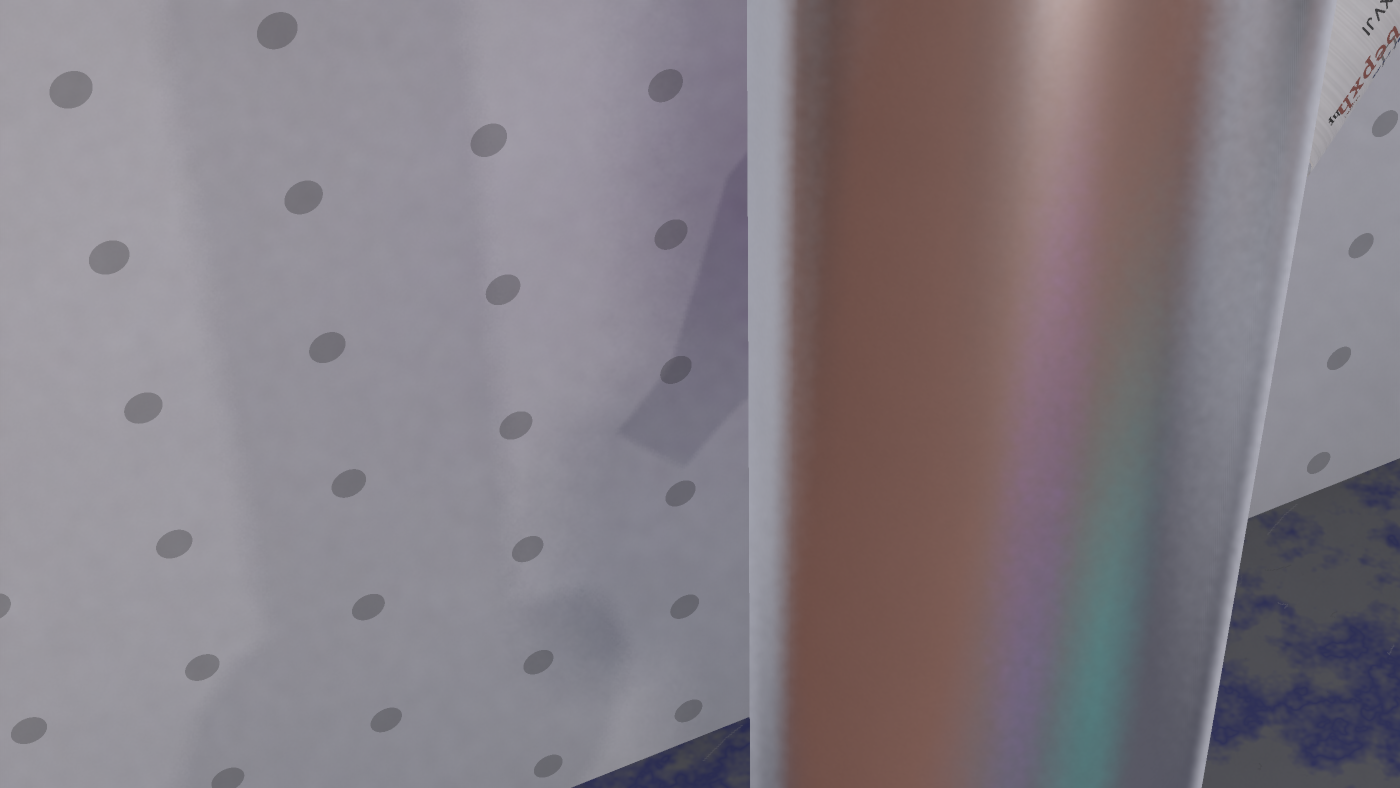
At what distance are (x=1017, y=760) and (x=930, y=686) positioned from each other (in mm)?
17

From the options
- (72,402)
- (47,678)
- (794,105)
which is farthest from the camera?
(47,678)

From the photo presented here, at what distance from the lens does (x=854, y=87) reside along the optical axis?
0.930 ft

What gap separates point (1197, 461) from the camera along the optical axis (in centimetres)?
31.8

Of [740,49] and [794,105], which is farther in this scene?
[740,49]

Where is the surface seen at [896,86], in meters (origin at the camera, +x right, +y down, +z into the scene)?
(0.021, -0.033, 0.279)

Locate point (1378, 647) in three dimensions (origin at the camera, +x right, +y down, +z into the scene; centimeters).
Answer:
(23.8, 8.9, 91.1)

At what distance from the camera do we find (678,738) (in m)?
0.883

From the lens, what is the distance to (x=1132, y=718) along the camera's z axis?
34.5cm

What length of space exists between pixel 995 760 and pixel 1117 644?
24 millimetres

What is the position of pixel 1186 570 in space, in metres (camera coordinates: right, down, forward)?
(0.062, 0.022, 0.331)

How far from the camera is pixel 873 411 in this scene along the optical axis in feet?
1.019

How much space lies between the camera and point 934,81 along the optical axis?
276mm

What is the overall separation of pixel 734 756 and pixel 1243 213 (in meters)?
0.607

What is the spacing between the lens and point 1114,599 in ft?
1.069

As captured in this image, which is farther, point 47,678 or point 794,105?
point 47,678

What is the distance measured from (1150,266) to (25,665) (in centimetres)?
50.4

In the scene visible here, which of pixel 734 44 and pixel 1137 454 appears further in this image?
pixel 734 44

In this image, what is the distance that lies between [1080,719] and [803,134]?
0.307ft

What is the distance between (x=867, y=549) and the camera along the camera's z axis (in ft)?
1.070

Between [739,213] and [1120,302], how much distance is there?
17.85 inches

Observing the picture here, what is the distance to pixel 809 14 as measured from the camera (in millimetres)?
282

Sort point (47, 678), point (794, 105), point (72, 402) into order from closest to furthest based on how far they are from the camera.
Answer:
point (794, 105)
point (72, 402)
point (47, 678)
